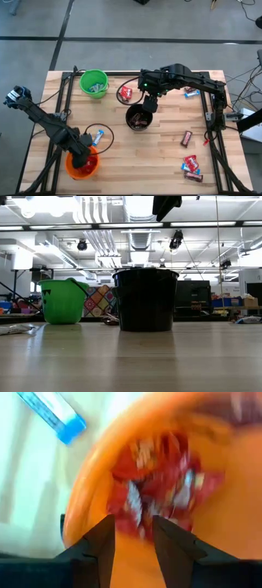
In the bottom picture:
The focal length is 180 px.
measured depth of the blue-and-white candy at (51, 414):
17 centimetres
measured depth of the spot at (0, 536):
21 centimetres
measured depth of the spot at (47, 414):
17 centimetres
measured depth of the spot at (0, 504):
20 centimetres
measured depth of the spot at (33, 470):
19 centimetres
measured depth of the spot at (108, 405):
19 centimetres
